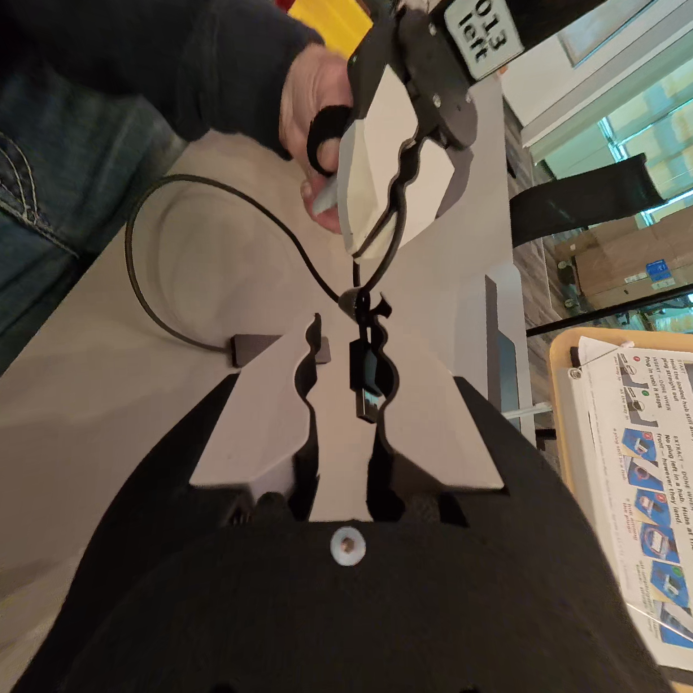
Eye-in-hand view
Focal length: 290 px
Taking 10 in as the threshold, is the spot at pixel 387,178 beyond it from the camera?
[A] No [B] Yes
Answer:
[A] No
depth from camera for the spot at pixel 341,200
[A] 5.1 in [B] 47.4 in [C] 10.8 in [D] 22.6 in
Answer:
[A] 5.1 in
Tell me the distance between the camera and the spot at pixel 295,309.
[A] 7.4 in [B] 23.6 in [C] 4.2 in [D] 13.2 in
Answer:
[D] 13.2 in
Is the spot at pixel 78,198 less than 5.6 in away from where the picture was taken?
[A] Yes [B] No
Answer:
[B] No
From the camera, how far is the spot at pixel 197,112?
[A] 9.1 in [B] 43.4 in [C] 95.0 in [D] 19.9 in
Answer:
[A] 9.1 in
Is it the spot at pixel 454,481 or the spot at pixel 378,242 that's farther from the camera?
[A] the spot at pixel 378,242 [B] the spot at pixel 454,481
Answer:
[A] the spot at pixel 378,242
